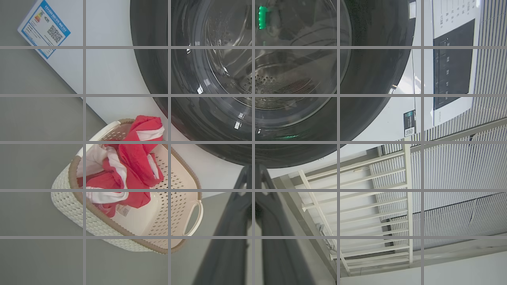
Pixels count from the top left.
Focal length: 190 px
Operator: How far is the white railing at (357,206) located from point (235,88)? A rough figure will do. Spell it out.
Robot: one hundred ninety-three centimetres
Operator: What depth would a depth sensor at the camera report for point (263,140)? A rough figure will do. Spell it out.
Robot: forty-six centimetres
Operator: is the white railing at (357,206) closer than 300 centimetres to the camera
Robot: yep
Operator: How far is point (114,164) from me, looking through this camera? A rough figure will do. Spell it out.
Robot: thirty-eight centimetres
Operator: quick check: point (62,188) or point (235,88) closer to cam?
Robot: point (62,188)
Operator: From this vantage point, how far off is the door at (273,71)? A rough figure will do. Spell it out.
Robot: forty-two centimetres
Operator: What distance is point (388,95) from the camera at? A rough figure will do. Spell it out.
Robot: thirty-six centimetres
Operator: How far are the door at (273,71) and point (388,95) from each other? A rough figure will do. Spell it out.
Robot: twenty-three centimetres
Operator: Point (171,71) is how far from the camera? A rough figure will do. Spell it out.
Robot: thirty-eight centimetres
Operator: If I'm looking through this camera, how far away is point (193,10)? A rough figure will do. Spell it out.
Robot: thirty-four centimetres
